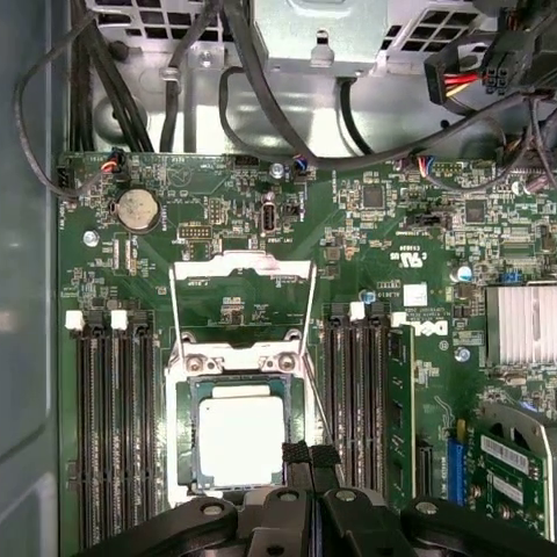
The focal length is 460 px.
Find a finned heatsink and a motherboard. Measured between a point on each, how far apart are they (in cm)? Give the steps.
Finned heatsink: at (530, 318), depth ~ 24.5 cm
Motherboard: at (252, 306), depth ~ 23.8 cm
Gap in the image plane ~ 14.9 cm
Depth gap = 24.5 - 23.8 = 0.7 cm
Total distance = sqrt(gap in the image plane**2 + depth gap**2) = sqrt(14.9**2 + 0.7**2) = 14.9 cm
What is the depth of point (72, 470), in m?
0.225
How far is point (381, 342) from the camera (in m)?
0.239
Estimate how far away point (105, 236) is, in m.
0.231
